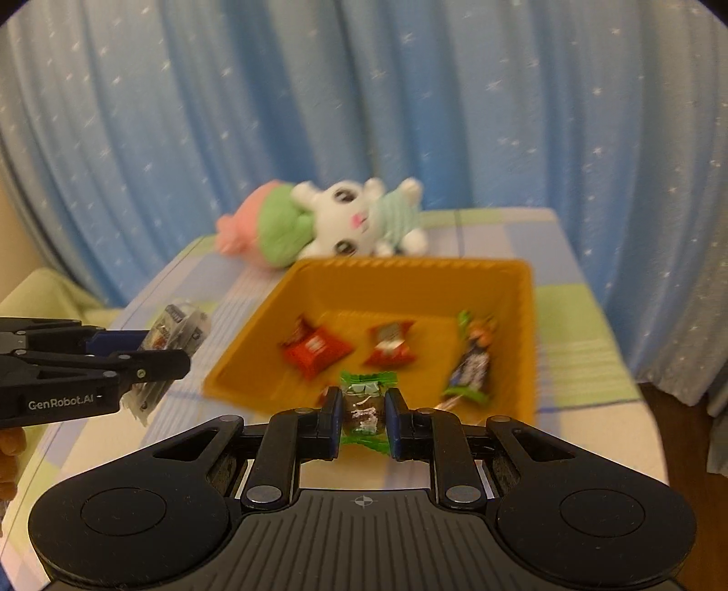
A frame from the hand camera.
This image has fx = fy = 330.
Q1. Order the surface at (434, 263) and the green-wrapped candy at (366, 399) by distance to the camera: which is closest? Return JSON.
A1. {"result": "green-wrapped candy at (366, 399)"}

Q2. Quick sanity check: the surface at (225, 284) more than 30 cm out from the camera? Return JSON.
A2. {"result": true}

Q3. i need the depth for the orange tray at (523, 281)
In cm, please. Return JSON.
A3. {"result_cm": 29.4}

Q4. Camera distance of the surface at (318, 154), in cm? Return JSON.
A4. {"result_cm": 57.6}

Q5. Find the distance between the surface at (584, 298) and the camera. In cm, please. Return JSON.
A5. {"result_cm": 34.7}

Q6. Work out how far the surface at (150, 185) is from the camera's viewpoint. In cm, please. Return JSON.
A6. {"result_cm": 74.7}

